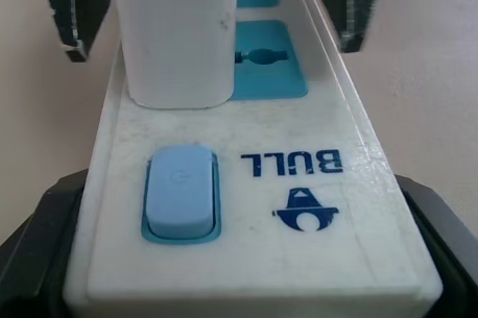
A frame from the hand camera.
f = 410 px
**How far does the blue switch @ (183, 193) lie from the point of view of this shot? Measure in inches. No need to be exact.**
3 in

